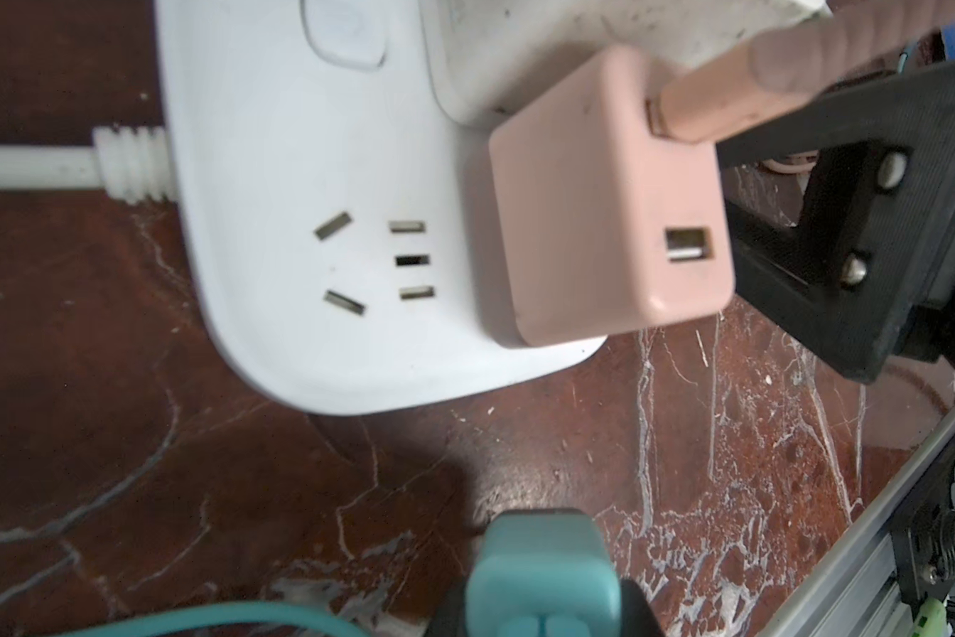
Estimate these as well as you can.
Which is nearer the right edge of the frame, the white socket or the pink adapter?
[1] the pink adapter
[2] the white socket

1

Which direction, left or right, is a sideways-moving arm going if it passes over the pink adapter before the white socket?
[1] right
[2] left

2

